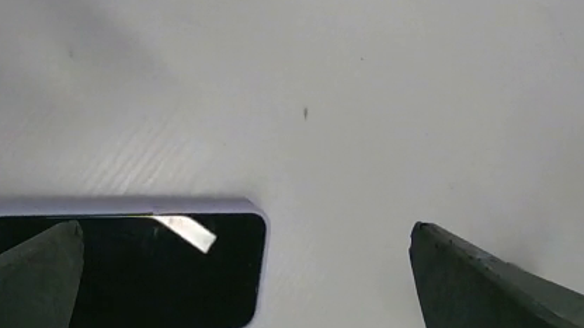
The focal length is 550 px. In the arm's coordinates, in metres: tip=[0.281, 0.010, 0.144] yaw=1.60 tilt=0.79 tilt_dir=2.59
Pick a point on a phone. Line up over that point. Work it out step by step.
Phone: pixel (171, 269)
Where the gripper would land: (115, 146)
Gap right in the picture ≈ 0.023 m
Gap up in the picture ≈ -0.067 m
Picture right, in the arm's axes = (cos(yaw), sin(yaw)) = (cos(1.60), sin(1.60)) = (-0.029, 1.000)
Picture up, in the arm's axes = (-sin(yaw), cos(yaw)) = (-1.000, -0.029)
Move = gap right · picture right + gap up · picture up = 0.023 · (-0.029, 1.000) + (-0.067) · (-1.000, -0.029) = (0.066, 0.025) m
Target = tip + move = (0.281, 0.010) + (0.066, 0.025) = (0.347, 0.035) m
Distance to move = √(0.066² + 0.025²) = 0.071 m
Lined up already (within 0.02 m)? 0.071 ≥ 0.02, so no
